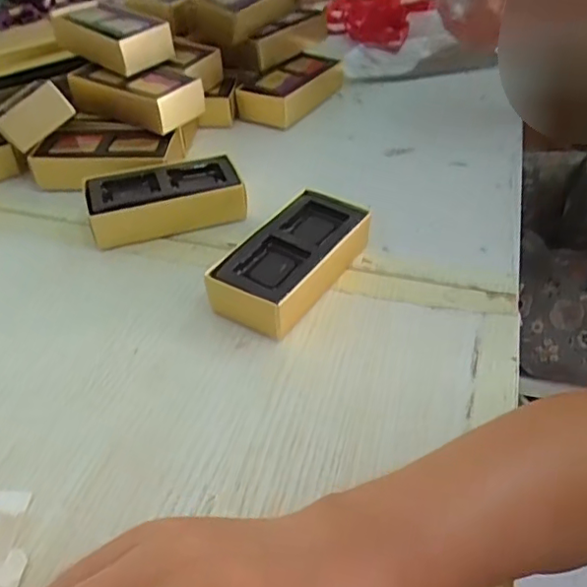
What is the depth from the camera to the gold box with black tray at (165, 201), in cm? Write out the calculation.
Edges: (88, 216), (244, 185)
True size parallel to the image plane ≈ 12.3 cm
Size in pixels = √((244 - 88)² + (216 - 185)²) = 159 px
Focal length ≈ 590 px
Distance from the camera = focal length × true size / size in pixels = 590 × 12.3 / 159 = 45.6 cm
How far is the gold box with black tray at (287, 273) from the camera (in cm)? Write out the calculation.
Edges: (230, 319), (349, 202)
True size parallel to the image plane ≈ 11.1 cm
Size in pixels = √((349 - 230)² + (319 - 202)²) = 167 px
Distance from the camera = focal length × true size / size in pixels = 590 × 11.1 / 167 = 39.2 cm
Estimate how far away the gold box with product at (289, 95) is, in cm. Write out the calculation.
Edges: (239, 118), (341, 64)
True size parallel to the image plane ≈ 11.9 cm
Size in pixels = √((341 - 239)² + (118 - 64)²) = 115 px
Distance from the camera = focal length × true size / size in pixels = 590 × 11.9 / 115 = 61.1 cm
